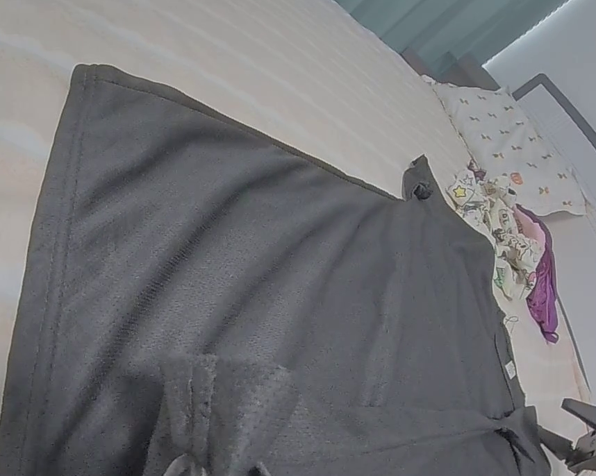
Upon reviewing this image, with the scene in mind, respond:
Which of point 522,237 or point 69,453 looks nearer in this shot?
point 69,453

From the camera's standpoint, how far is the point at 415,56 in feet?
5.680

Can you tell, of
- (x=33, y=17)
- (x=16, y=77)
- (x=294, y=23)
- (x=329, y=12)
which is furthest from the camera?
(x=329, y=12)

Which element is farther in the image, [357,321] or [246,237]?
[357,321]

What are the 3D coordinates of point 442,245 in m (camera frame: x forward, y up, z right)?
(0.459, -0.008, 0.185)

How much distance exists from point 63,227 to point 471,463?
344mm

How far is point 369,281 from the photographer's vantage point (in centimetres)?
28.0

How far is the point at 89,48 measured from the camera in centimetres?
20.4

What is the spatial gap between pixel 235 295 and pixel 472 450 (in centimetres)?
25.9

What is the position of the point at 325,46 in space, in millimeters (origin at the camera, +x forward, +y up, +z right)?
(635, 350, 60)

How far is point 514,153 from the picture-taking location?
48.10 inches

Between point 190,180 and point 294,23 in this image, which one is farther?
point 294,23

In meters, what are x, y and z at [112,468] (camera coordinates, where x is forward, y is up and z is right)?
(0.098, -0.080, -0.061)

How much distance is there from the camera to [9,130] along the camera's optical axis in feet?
0.445

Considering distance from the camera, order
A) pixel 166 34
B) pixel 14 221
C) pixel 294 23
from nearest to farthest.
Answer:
pixel 14 221 → pixel 166 34 → pixel 294 23

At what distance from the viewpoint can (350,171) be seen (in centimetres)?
37.9

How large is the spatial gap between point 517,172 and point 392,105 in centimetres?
68.8

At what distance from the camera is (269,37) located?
17.72 inches

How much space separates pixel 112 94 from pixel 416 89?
118.7cm

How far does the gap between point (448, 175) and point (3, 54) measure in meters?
0.763

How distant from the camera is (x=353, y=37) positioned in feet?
3.054

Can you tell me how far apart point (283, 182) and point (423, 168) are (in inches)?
13.64

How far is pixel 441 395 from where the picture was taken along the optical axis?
279 mm
